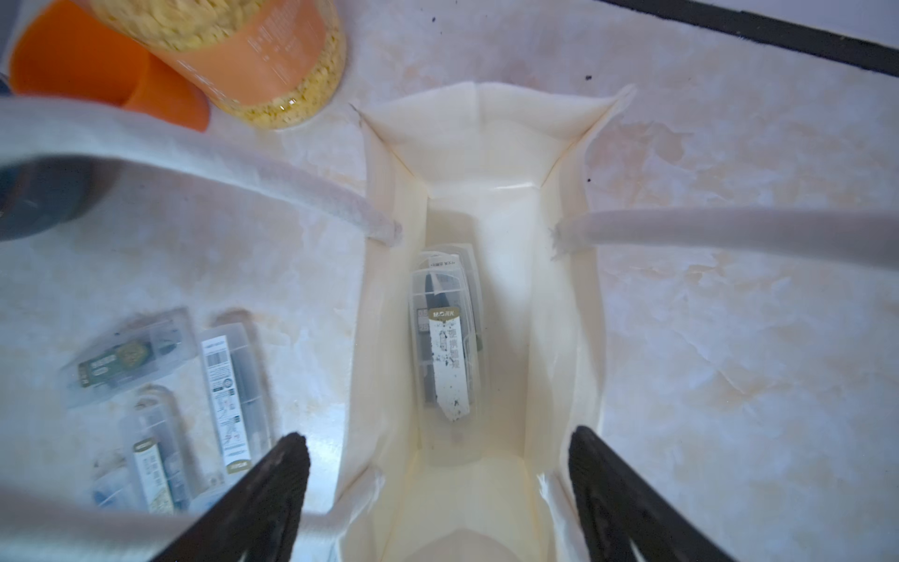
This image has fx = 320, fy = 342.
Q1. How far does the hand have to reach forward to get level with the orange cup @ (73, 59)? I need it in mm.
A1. About 256 mm.

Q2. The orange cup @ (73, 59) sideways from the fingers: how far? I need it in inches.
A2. 12.7 in to the left.

